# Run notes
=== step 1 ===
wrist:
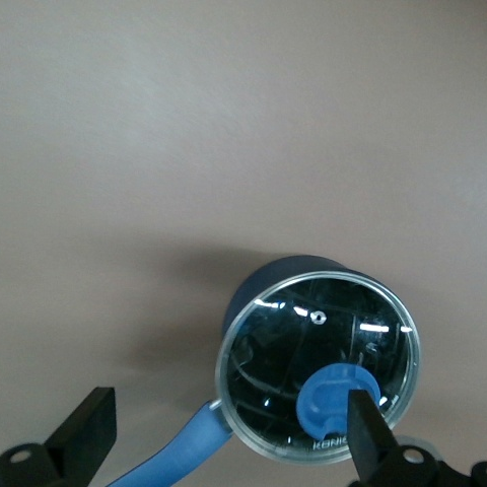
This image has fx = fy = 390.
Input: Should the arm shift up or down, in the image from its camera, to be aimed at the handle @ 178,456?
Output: Down.
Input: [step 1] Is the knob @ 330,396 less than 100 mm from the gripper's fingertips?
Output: Nope.
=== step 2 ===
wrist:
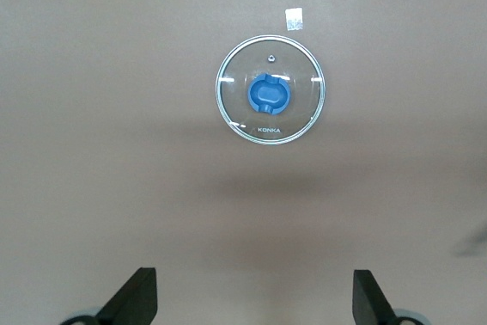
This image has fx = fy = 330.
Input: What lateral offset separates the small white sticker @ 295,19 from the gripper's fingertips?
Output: Right: 36 mm.
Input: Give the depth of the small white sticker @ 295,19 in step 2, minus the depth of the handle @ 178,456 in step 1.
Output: 179 mm.
